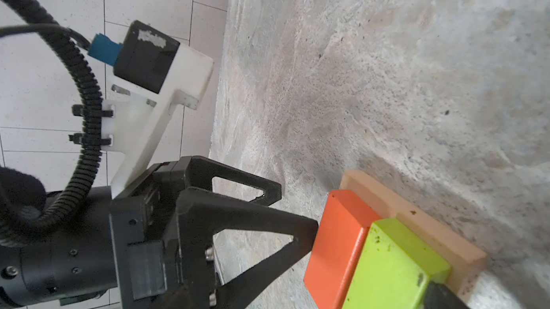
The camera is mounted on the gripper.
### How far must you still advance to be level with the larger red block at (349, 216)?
0.039 m.

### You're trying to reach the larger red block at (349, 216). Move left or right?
Right, that's it.

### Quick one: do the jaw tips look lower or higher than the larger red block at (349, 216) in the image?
The jaw tips are lower in the image.

